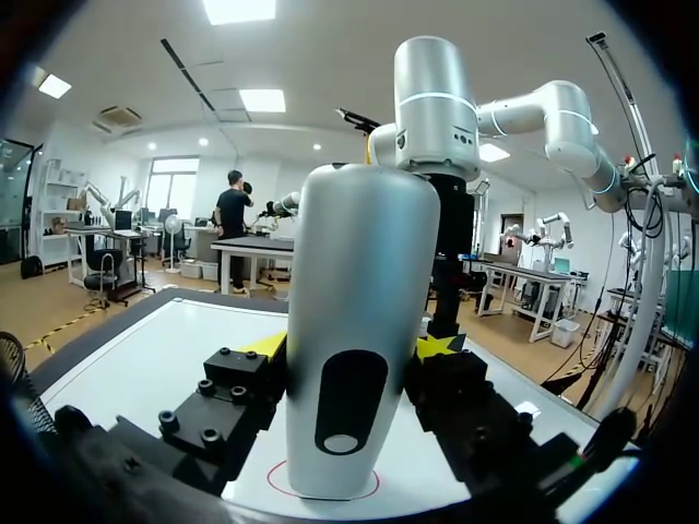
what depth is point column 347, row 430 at Approximately 0.07 m.
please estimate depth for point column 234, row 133 Maybe 3.42 m.
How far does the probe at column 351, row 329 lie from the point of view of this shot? I'd say 0.07 m.
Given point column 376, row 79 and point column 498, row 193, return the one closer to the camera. The nearer one is point column 376, row 79.
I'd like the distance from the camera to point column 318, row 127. Around 3.40 m.
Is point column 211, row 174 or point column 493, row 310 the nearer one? Point column 493, row 310 is in front.
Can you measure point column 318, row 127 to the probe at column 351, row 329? roughly 3.99 m
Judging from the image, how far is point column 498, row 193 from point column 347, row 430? Around 6.63 m.
